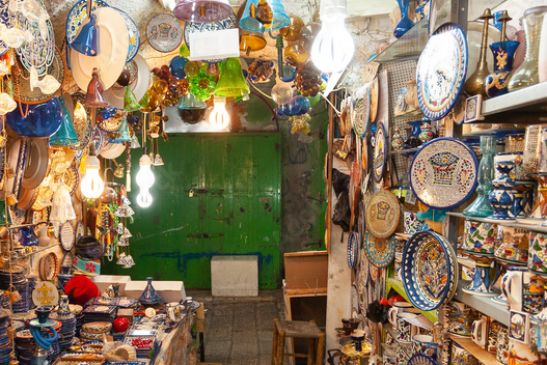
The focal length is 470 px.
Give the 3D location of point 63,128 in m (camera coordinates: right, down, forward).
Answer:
(-1.28, -0.33, 2.74)

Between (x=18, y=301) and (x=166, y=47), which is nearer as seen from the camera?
(x=18, y=301)

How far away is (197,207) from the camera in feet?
24.3

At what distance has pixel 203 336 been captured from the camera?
4975mm

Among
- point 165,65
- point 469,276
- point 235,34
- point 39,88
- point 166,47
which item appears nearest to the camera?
point 469,276

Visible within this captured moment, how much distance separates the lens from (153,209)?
737 cm

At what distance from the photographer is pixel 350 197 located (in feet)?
13.3

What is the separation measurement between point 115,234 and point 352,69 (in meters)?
3.00

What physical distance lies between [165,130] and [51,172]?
4005 mm

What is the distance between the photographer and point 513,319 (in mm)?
1132

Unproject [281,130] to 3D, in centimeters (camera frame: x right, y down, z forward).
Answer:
(8, -80, 758)

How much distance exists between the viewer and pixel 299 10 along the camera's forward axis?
354 cm

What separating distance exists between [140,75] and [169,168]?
428 cm

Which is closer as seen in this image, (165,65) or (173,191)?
(165,65)

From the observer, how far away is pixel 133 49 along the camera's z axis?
2.54 m

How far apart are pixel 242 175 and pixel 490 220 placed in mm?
6271

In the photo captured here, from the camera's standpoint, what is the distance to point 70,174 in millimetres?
3747

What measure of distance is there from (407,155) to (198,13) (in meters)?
1.22

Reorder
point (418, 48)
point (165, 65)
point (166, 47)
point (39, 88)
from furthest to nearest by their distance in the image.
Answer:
point (165, 65), point (166, 47), point (418, 48), point (39, 88)

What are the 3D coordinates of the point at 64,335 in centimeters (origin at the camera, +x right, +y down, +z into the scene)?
(-129, 94, 268)

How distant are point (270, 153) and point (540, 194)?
20.9 feet

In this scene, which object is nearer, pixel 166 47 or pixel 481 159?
pixel 481 159

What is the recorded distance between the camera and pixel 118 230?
16.3 ft
